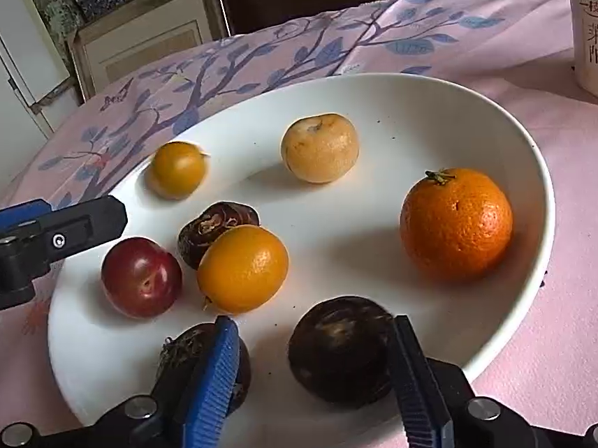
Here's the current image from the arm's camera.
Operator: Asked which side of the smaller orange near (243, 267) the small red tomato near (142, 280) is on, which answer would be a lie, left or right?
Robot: Right
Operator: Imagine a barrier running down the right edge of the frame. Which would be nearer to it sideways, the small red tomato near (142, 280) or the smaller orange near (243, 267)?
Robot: The smaller orange
